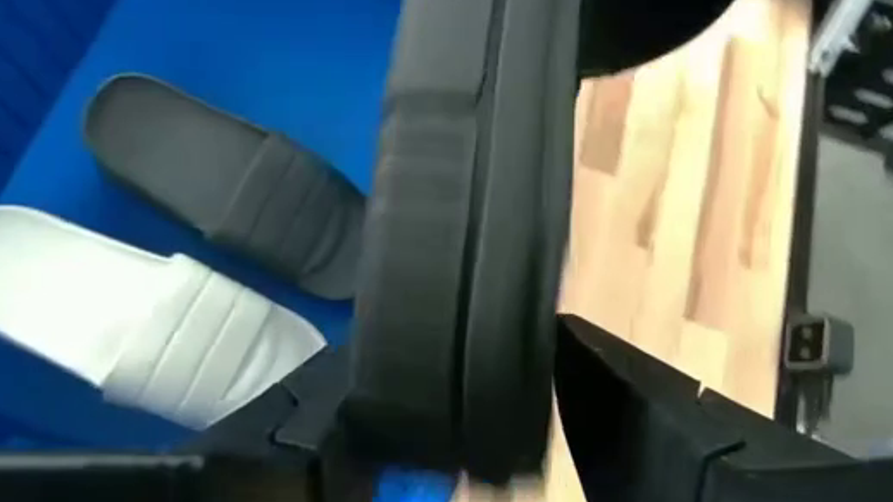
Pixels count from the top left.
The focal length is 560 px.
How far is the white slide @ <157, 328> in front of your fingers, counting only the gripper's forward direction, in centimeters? Roughly 22.0 centimeters.
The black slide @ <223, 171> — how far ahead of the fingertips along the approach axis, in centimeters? Roughly 30.4 centimeters.
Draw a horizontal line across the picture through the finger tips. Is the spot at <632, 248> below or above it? Above.
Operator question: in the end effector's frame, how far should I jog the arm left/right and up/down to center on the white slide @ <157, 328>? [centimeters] Left by 18.6 centimeters, then down by 11.6 centimeters.
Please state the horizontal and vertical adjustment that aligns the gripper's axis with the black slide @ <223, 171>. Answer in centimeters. Left by 16.3 centimeters, then down by 3.2 centimeters.
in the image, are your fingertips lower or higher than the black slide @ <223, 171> Lower.
